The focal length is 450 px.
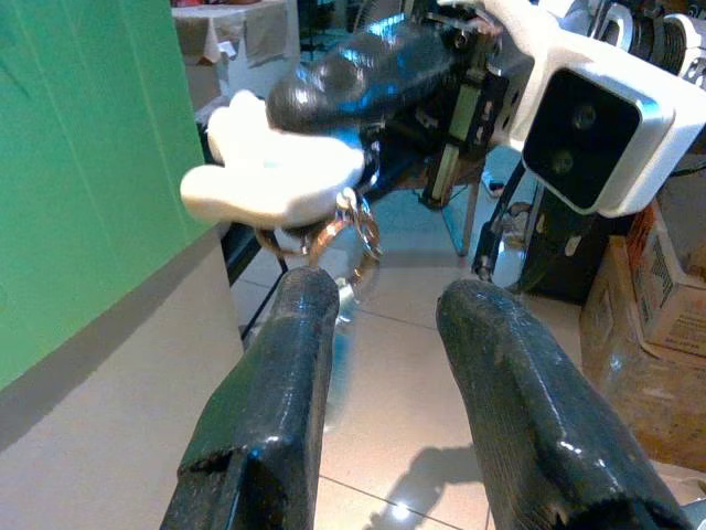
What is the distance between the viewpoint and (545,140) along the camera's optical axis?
0.515 feet

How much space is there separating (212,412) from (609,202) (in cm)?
14.4

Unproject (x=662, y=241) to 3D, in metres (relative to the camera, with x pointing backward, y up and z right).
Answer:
(-0.815, 0.039, 0.563)

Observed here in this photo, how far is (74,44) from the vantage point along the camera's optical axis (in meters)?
0.443

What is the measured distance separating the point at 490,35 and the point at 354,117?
64 mm

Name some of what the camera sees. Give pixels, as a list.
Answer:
- key ring (338,229)

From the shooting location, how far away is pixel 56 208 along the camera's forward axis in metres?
0.454

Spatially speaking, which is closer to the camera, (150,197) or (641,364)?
(150,197)

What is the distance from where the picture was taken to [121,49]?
1.633 feet

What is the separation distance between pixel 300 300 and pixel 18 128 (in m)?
0.457

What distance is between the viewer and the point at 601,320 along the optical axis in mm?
1059

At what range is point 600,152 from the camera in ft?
0.466

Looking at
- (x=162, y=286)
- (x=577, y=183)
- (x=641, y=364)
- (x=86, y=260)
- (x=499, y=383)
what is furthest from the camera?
(x=641, y=364)

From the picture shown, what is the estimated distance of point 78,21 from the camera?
0.444 m

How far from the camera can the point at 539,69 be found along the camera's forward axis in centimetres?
15.8

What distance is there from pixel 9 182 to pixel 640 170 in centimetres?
48.9

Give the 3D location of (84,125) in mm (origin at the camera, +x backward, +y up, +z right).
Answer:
(-468, 144, -286)

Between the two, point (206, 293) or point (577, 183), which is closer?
point (577, 183)
